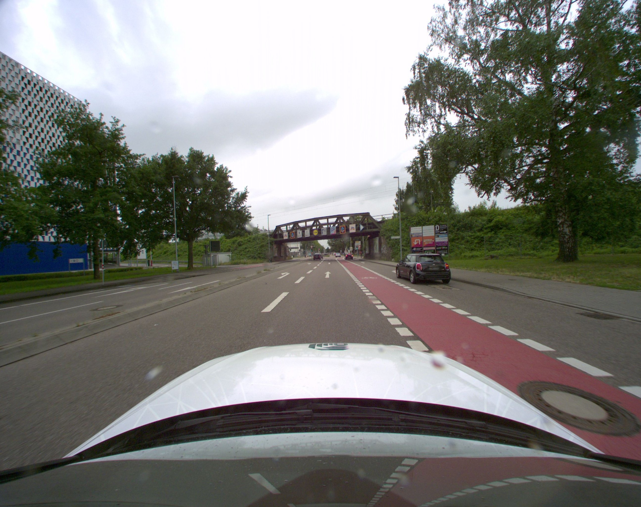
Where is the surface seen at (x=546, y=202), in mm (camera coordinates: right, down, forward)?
(14662, -3222, 15870)

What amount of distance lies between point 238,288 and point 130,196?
23.3 meters

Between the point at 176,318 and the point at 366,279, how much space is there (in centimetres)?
935

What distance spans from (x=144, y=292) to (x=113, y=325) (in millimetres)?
7539

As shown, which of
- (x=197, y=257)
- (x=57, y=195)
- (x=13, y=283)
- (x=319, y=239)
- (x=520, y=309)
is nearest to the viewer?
(x=520, y=309)

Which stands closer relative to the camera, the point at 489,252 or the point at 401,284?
the point at 401,284

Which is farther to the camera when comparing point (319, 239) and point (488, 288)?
point (319, 239)

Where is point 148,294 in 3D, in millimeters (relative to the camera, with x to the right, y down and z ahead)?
(-7667, 1836, 10410)

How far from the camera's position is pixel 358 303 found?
7.11m

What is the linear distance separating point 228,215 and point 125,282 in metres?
14.0

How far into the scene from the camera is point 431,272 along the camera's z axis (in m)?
9.58

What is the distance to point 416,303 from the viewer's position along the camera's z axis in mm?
6907

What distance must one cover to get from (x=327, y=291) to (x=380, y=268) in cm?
1272

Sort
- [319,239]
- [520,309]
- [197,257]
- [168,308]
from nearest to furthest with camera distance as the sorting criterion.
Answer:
[520,309] → [168,308] → [319,239] → [197,257]

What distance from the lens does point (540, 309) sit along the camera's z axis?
19.7 feet

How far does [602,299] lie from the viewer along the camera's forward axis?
6.43 meters

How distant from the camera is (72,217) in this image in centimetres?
2027

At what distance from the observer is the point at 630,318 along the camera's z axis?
504cm

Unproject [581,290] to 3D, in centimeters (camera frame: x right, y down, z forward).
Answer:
(802, 118, 751)

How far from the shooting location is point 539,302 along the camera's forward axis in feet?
22.0

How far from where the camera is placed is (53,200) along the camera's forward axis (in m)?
17.8

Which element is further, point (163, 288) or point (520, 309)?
point (163, 288)

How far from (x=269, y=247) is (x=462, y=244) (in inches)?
1509
